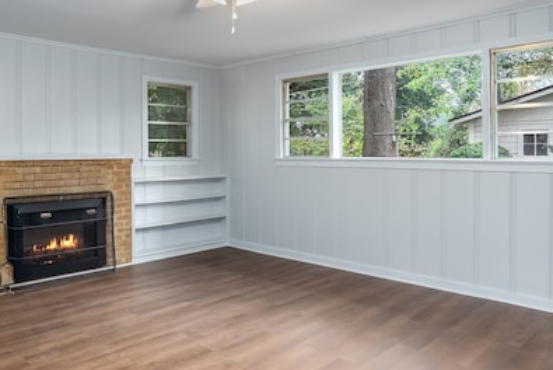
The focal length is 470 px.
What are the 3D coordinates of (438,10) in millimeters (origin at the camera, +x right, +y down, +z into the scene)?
(1392, -1511, 4145)

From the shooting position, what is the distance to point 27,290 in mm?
4513

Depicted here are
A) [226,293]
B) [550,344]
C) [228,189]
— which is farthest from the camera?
[228,189]

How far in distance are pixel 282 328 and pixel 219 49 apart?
3.37 meters

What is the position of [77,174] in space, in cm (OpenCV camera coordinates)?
(-220, -12, 509)

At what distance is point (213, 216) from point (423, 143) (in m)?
2.98

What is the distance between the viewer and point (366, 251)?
533 centimetres

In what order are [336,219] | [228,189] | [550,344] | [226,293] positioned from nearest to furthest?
[550,344], [226,293], [336,219], [228,189]

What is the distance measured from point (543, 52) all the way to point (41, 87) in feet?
16.0

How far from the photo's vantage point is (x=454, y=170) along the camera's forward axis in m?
4.61

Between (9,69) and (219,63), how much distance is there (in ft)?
8.89

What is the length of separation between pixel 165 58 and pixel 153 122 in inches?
33.4

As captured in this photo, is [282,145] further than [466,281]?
Yes

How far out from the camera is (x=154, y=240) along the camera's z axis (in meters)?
6.05

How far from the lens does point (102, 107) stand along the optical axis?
5.46 metres

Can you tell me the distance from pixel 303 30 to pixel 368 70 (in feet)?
3.28

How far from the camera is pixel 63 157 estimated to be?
4.93 meters

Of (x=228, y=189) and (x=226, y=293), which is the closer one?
(x=226, y=293)

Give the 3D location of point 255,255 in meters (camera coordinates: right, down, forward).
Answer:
(-0.28, 0.90, 6.15)

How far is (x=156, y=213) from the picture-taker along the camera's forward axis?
6057 mm

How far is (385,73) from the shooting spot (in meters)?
5.32

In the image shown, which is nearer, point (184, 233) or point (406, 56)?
point (406, 56)

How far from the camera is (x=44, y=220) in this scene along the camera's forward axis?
4.77m
